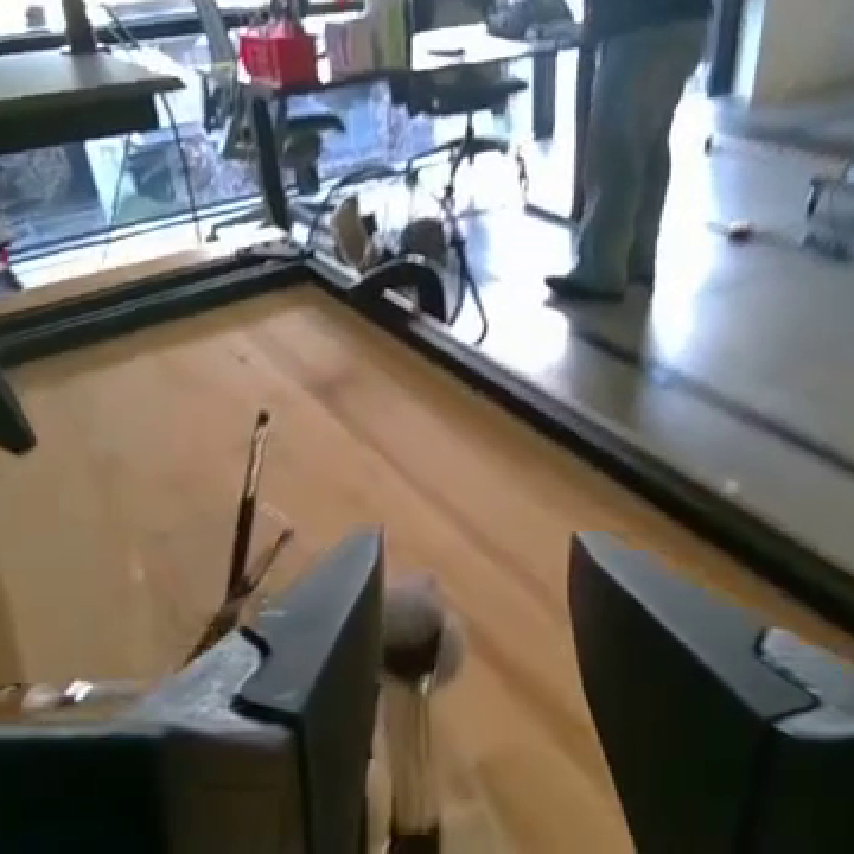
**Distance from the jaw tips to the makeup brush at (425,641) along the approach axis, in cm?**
6.4 centimeters

